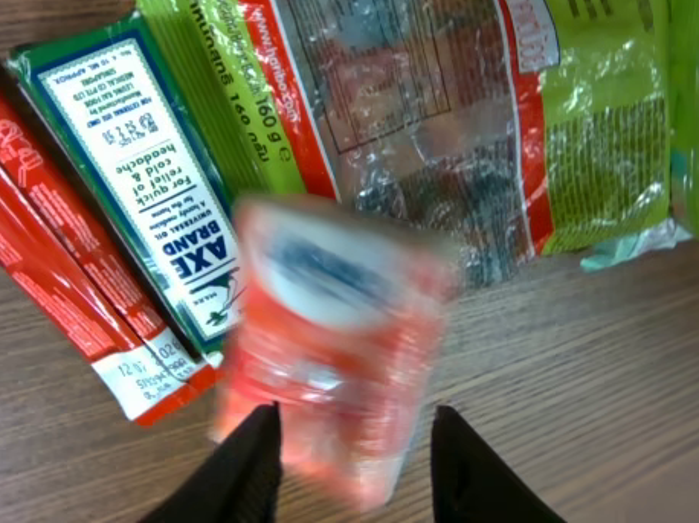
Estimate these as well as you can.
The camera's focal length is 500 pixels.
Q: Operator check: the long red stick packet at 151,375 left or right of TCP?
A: Left
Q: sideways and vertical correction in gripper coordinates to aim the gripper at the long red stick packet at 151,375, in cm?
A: Left 7 cm / down 3 cm
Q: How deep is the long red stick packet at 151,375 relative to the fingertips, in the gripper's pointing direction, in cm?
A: 6 cm
